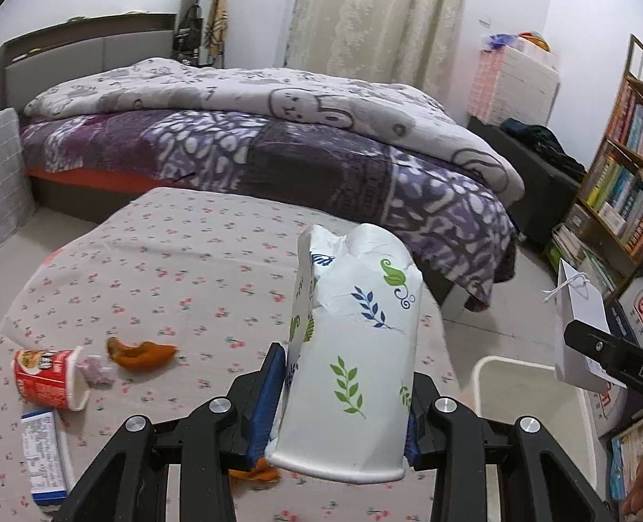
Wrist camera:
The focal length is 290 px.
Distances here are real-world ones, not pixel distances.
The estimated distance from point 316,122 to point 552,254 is 112.9 centimetres.
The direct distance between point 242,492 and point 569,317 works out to 29.1 centimetres.
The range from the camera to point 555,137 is 109.8 centimetres.
